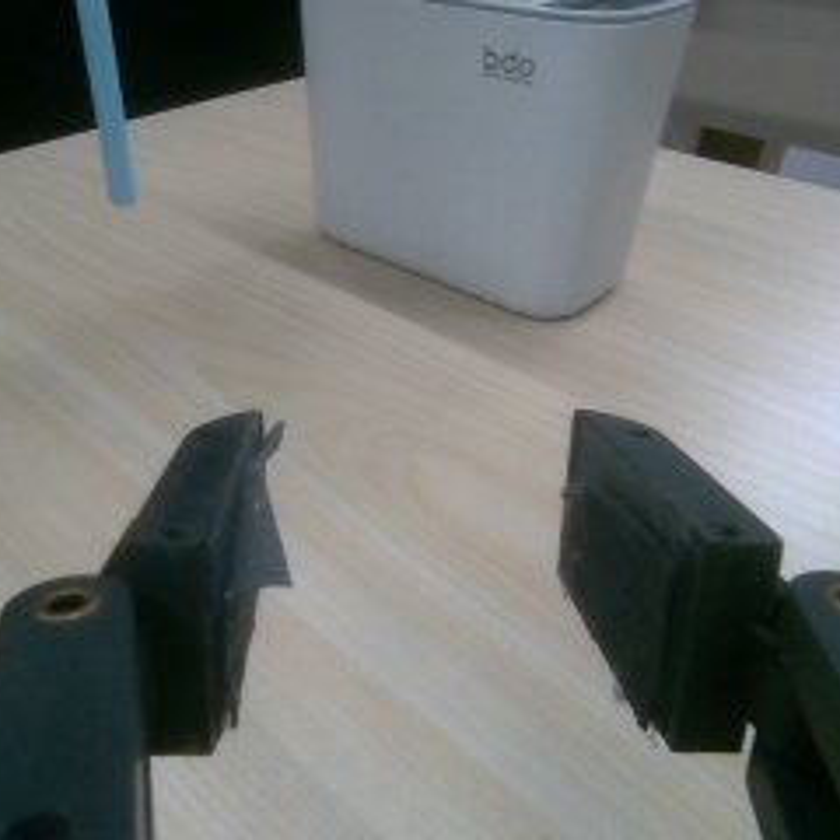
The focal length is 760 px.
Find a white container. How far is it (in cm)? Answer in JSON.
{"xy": [491, 103], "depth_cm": 26.7}
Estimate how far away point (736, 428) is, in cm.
25.3
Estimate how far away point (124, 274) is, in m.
0.342
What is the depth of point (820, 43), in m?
1.331
